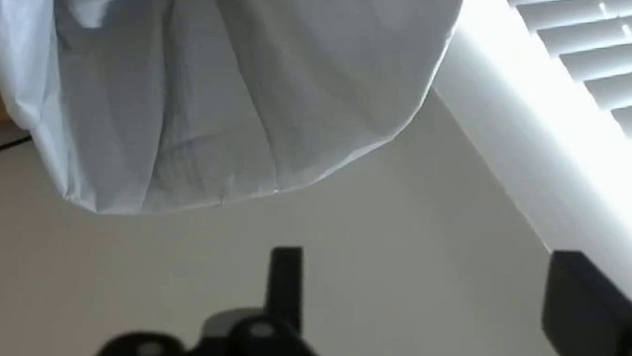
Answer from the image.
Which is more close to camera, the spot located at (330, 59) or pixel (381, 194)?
the spot located at (330, 59)

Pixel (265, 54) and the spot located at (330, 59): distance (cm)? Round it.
roughly 4 centimetres

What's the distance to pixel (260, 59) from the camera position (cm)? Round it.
roughly 40 centimetres

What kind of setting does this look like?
Indoors, by a window with blinds

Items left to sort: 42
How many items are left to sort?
42 items

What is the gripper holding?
Nothing that can be seen

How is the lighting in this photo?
Bright light at the window on the right is overexposed, while the rest of the scene is fairly dim.

